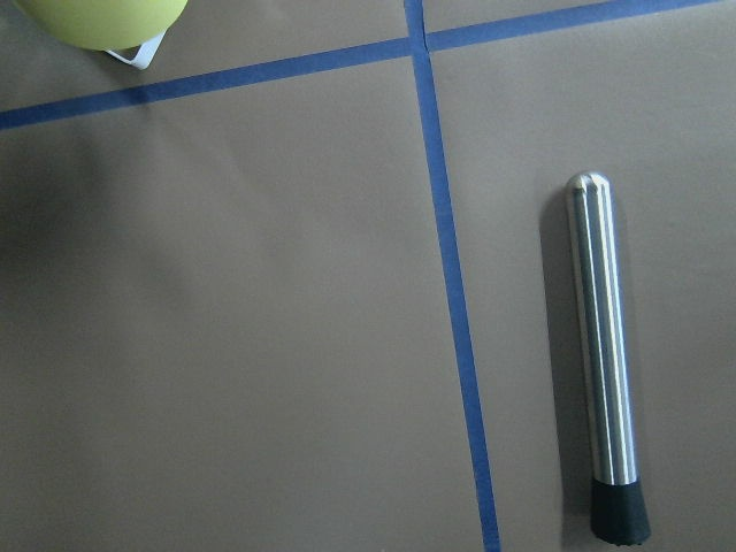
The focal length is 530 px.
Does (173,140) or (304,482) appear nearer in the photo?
(173,140)

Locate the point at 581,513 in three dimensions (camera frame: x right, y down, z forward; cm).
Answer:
(13.0, 14.3, 32.5)

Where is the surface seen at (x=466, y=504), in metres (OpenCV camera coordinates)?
(0.060, 0.137, 0.327)

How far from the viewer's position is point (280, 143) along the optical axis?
30.3cm

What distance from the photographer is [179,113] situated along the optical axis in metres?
0.302

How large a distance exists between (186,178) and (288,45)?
0.094 meters

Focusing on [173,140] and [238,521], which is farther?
[238,521]

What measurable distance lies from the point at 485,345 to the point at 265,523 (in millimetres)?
175

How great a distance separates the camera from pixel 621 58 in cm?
29.1

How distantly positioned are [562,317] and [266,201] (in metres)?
0.184

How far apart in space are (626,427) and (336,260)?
0.616ft

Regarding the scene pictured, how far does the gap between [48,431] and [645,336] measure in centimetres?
36.3

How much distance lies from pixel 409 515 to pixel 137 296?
0.694 feet

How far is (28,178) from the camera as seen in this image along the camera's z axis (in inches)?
12.16

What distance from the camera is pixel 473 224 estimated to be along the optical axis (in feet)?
1.002

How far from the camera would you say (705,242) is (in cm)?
30.3

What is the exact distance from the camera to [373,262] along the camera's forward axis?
0.310 m

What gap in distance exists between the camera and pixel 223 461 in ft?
1.075

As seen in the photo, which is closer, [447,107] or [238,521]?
[447,107]

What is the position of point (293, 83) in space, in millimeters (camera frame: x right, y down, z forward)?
(-42, -109, 298)

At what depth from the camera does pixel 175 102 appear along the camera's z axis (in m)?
0.302
